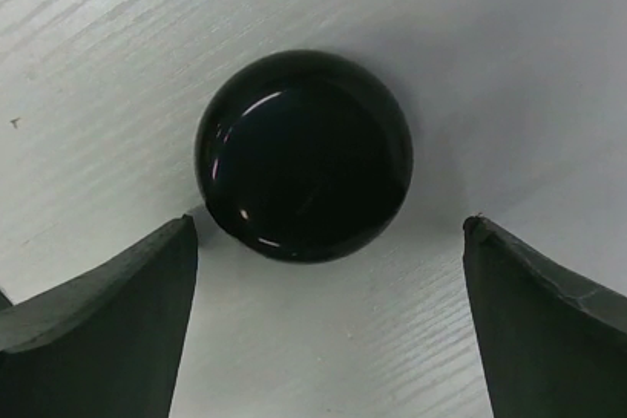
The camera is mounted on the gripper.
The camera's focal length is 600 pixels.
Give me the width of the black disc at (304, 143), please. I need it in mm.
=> 47 mm
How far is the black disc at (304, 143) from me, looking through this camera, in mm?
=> That's 126 mm.
